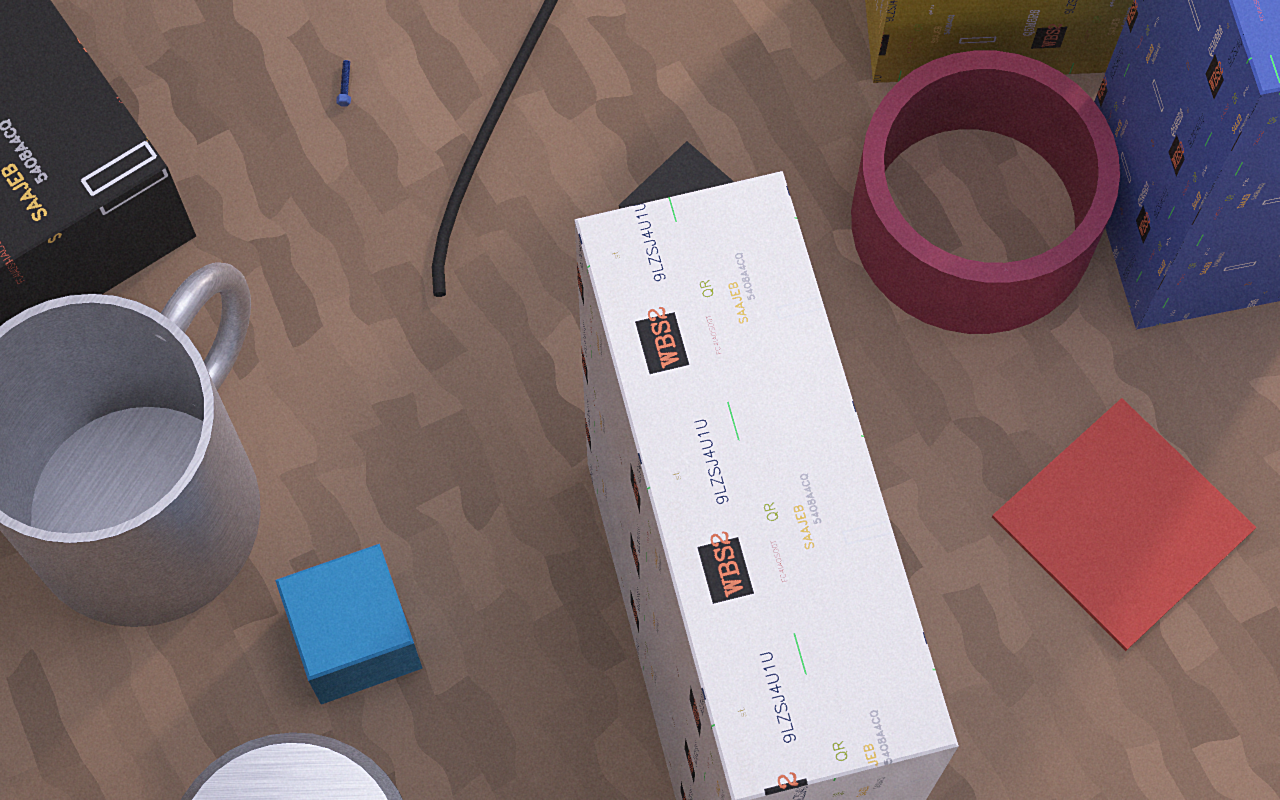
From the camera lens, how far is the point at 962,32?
87.8 centimetres

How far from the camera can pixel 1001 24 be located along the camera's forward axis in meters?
0.874

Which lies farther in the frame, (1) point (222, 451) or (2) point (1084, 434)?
(2) point (1084, 434)

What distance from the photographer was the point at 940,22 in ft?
2.856

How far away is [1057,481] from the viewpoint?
855mm

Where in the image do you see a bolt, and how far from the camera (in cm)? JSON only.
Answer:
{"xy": [343, 94], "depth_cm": 90.5}

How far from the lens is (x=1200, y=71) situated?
2.468 feet

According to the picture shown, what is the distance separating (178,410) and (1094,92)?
1.192 ft

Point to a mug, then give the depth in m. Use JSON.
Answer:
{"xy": [125, 449], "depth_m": 0.857}

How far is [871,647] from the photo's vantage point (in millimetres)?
619

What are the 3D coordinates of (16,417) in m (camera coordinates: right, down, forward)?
(-0.211, 0.006, 0.811)

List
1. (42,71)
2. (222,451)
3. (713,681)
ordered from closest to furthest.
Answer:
(713,681) < (222,451) < (42,71)

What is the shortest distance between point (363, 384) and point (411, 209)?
0.234ft

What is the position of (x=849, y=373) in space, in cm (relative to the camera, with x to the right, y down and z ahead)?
(7.6, -1.0, 87.2)

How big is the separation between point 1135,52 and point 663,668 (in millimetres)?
270

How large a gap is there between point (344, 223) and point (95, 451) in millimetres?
124

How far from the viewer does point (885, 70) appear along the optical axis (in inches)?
35.56

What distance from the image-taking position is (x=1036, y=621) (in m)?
0.840

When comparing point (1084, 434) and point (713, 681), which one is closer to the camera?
point (713, 681)
